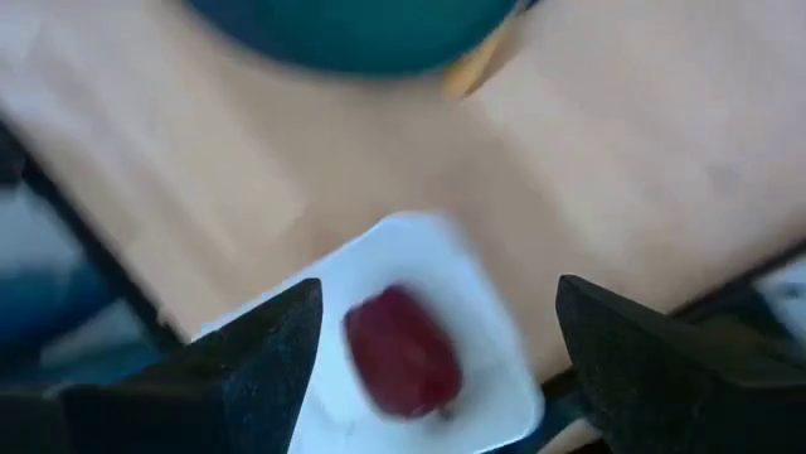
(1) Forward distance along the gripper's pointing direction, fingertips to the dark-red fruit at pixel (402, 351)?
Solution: 11.3 cm
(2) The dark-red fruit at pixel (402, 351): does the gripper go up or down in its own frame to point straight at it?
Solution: down
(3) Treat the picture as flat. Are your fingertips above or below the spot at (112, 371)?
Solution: above
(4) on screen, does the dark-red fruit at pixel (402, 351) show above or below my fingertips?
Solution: below
